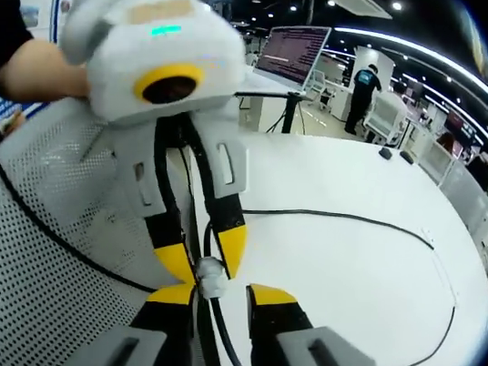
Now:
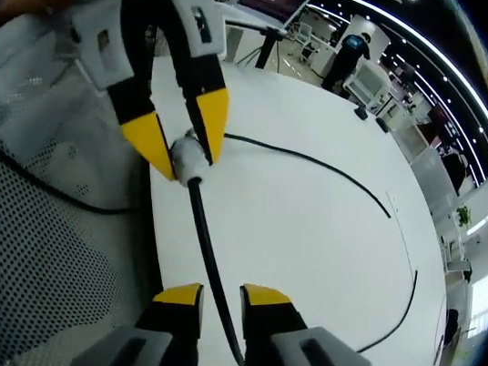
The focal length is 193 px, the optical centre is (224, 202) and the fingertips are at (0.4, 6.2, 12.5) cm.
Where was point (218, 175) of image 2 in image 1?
[255, 248]
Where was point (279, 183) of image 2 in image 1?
[314, 246]
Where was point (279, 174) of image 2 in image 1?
[312, 237]
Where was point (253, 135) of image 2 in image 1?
[283, 205]
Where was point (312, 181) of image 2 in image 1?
[346, 237]
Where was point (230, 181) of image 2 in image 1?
[266, 252]
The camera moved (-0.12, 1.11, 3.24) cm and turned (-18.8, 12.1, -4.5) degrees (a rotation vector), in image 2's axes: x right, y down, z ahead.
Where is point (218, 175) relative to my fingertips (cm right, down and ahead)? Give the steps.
In image 1: (255, 248)
Lens distortion: small
Without the rotation = (255, 248) rotated by (18.8, -12.1, 4.5) degrees = (212, 184)
Parallax in y = 184 - 175 = 9 px, too small to triangulate
Depth ≈ 25.6 cm
Right of the camera = (x - centre x) * depth / focal length = (218 - 224) * 25.6 / 193 = -0.8 cm
Down from the camera = (y - centre y) * depth / focal length = (175 - 202) * 25.6 / 193 = -3.6 cm
From the fingertips = (right, down, depth) - fingertips = (-0.8, -3.6, 25.6) - (0.4, 6.2, 12.5) = (-1.2, -9.8, 13.1) cm
Would the fingertips close on that exact spot? no
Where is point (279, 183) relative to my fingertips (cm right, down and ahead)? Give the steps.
In image 1: (314, 246)
Lens distortion: too large to triangulate
Depth ≈ 28.2 cm
Right of the camera ≈ 8.3 cm
Down from the camera ≈ -2.8 cm
From the fingertips = (right, down, depth) - fingertips = (8.3, -2.8, 28.2) - (0.4, 6.2, 12.5) = (7.9, -9.0, 15.7) cm
Would the fingertips close on that exact spot? no
